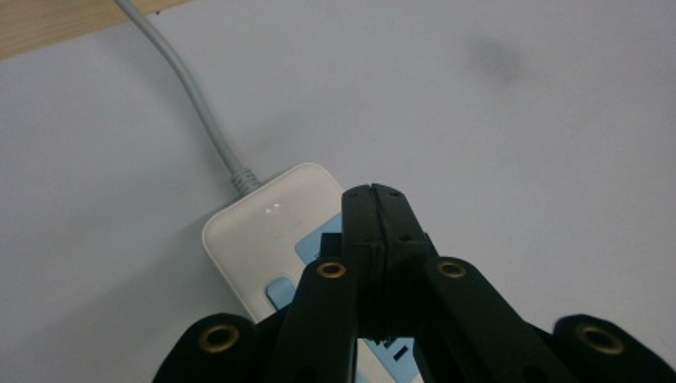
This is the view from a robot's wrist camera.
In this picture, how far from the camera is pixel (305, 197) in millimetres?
169 mm from the camera.
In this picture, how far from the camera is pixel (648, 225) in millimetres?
243 mm or so.
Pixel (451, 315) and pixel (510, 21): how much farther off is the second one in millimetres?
By about 247 mm.
